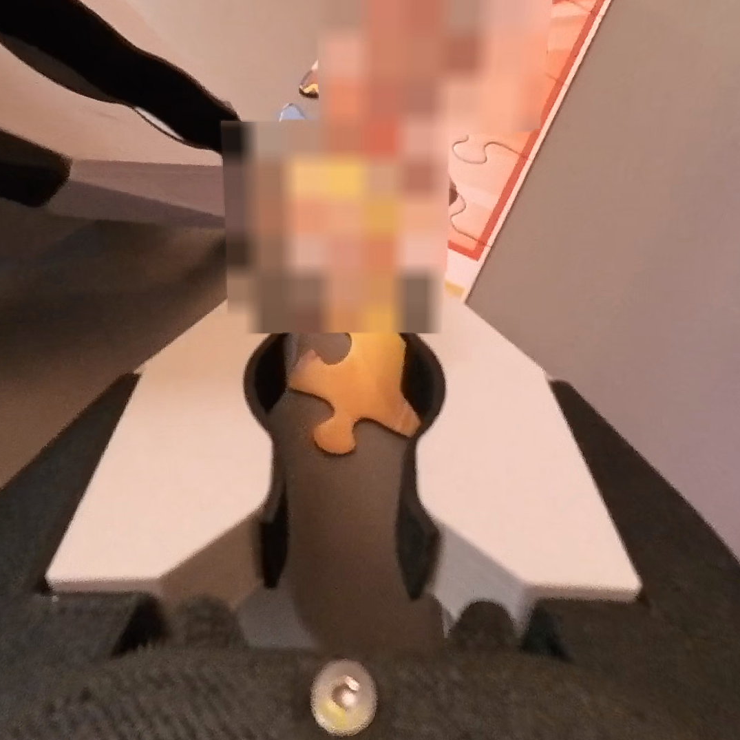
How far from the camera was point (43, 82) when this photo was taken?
10.0 centimetres

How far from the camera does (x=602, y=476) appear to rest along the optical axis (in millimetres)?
79

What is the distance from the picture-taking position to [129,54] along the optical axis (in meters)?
0.119

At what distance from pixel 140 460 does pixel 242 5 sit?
6.54 inches

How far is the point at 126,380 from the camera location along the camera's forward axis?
3.59 inches

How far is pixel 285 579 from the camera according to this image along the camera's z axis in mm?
150

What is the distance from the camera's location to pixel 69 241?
15.6 cm

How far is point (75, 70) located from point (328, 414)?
108mm

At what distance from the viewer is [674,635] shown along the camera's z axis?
63mm

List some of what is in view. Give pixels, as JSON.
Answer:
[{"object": "partly built jigsaw", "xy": [566, 11]}]

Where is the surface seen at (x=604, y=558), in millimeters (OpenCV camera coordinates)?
(27, 22, 70)

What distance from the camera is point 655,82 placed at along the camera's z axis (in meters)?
0.185

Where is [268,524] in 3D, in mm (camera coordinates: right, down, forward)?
(-13, 19, 73)
